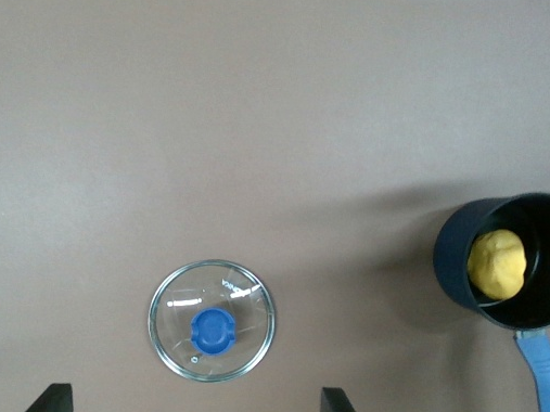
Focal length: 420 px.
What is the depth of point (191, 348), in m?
0.58
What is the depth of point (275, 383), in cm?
59.5
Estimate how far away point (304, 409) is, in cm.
60.1
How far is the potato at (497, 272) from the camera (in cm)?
56.0
